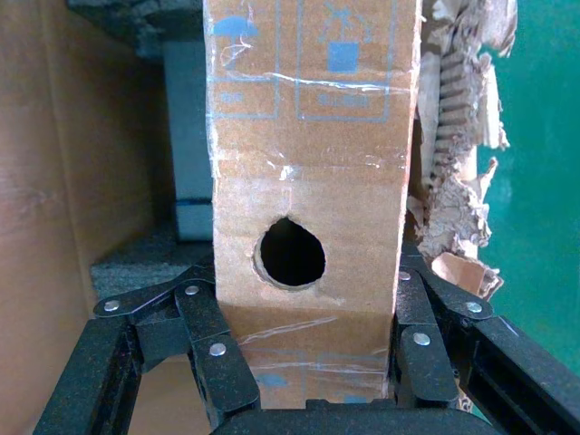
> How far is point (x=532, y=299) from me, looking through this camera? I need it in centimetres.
41.1 cm
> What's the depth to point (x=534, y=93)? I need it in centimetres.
36.0 cm
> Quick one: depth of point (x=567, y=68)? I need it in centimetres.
35.4 cm
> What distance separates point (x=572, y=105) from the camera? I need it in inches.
14.2 in
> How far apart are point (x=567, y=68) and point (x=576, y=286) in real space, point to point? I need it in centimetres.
22.4 cm
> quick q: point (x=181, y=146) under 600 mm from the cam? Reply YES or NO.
YES
